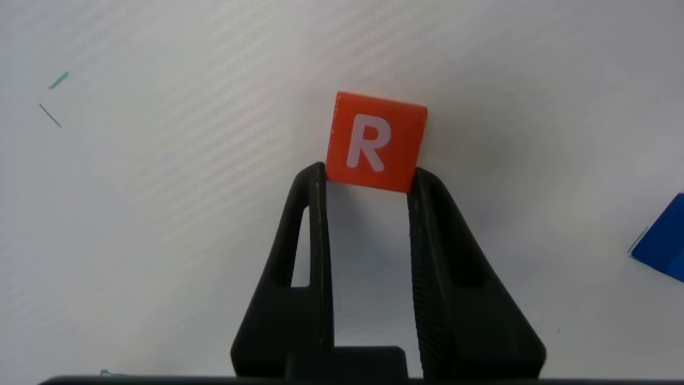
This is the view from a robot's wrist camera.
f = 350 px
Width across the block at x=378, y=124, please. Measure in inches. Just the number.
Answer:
1.1
